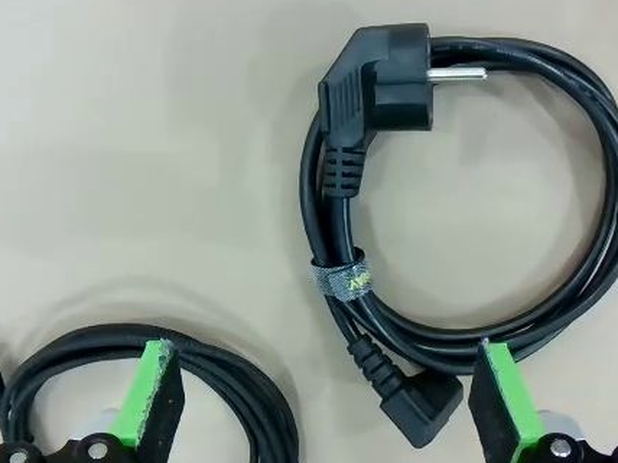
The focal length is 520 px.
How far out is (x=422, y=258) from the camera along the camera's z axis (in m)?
0.214

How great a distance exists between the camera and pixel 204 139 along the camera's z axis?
19.6 centimetres

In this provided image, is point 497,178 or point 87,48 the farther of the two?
point 497,178

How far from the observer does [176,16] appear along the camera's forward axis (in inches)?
7.19

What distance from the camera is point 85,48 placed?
7.21 inches

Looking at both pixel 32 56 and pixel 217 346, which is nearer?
pixel 32 56

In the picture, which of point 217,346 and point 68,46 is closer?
point 68,46

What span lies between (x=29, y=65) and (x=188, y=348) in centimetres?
13.3

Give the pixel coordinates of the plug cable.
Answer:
[614, 198]

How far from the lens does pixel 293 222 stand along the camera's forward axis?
0.680 ft

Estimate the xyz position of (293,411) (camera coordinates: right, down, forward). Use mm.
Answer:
(-7, 83, 231)

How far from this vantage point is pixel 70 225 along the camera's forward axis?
201mm

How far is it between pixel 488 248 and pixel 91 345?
17.2cm

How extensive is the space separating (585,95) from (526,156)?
1.45 inches

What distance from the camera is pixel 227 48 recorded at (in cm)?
18.7

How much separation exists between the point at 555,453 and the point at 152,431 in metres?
0.084

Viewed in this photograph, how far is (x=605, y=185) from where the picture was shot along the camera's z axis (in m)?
0.210

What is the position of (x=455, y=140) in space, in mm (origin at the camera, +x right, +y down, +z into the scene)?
(59, -36, 202)
